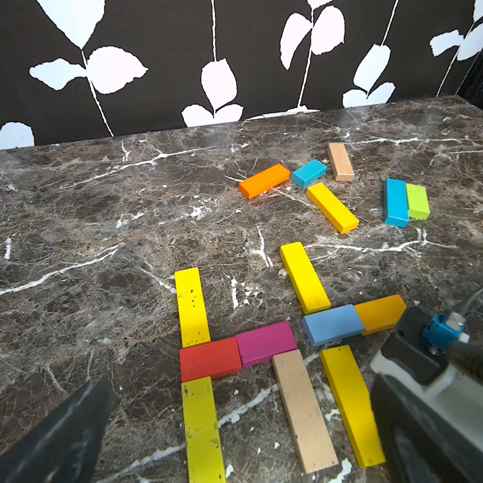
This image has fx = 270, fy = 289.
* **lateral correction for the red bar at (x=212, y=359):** left
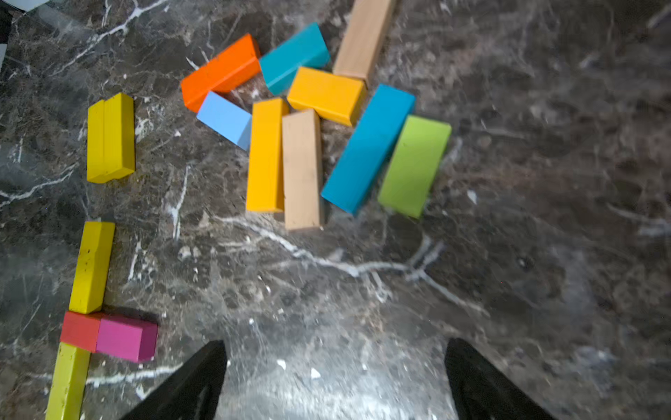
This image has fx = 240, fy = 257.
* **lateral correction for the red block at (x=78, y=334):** left
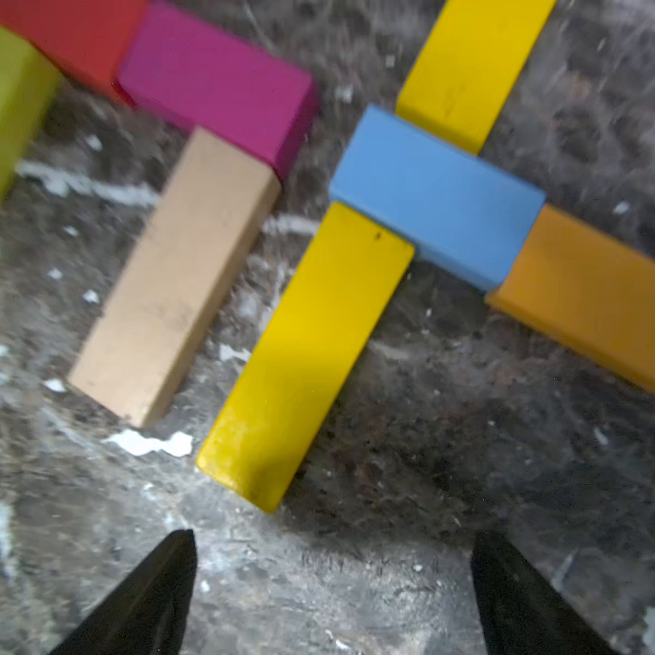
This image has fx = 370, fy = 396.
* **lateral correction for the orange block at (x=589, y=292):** right
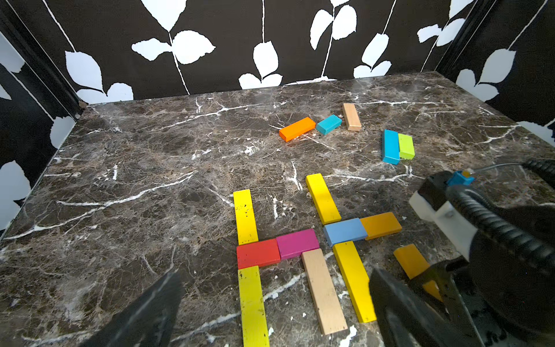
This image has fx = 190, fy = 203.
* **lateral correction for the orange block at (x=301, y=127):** right
